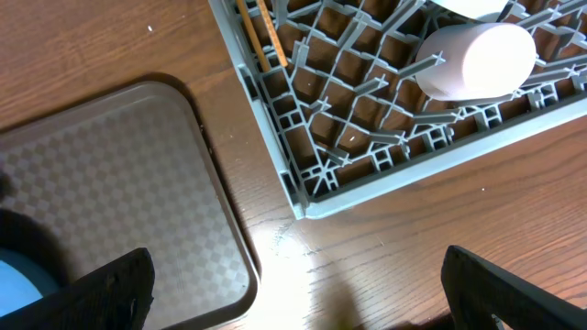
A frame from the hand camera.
Query: Checking: how far is the point at 387,42 from my camera right now (cm)? Number only.
Result: 33.5
Query: How far would I have to move to get from the point at 81,141 to the point at 387,42 in a straight line (cm)? Number only.
Result: 37.2
Query: Depth to the point at 81,141, please. I need it in cm. Number only.
Result: 34.6
